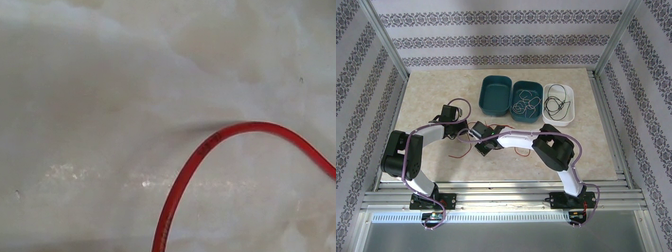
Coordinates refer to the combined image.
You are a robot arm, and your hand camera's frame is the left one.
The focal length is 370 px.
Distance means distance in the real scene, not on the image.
<question>how far the point at (20,86) from the point at (4,22)
Reply in plain English.</question>
<answer>Roughly 1.7 cm.</answer>
<question>Tell me whether the point at (94,75) is closer to the camera than the point at (292,56). (Y/N)</question>
<answer>Y</answer>
<question>How far into the scene is the point at (276,105), counting from the camera? Reply in plain English.</question>
<answer>Close to 13.4 cm.</answer>
<question>From the camera's point of view, is the point at (4,22) more than 18 cm away? (Y/N)</question>
<answer>N</answer>
<question>Work out how far the point at (91,25) is from the camera's viewpoint. Reply in plain English.</question>
<answer>10.6 cm.</answer>
<question>I'd like the distance from the camera to the point at (99,69). Reply in plain English.</question>
<answer>I'd estimate 10.7 cm.</answer>
<question>Distance from the point at (276,105) to the point at (99,69)? Reply in plain English.</question>
<answer>My estimate is 6.5 cm.</answer>
<question>How far from the camera would you say the point at (20,86) is? Reply in plain English.</question>
<answer>Roughly 9.7 cm from the viewpoint.</answer>
